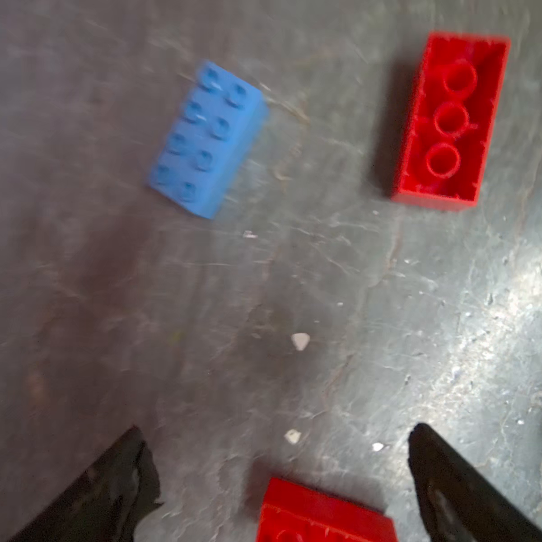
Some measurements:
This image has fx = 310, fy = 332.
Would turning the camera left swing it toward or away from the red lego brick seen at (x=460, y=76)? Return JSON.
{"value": "away from"}

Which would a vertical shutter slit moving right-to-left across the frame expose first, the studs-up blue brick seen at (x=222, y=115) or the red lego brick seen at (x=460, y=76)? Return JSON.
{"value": "the red lego brick"}

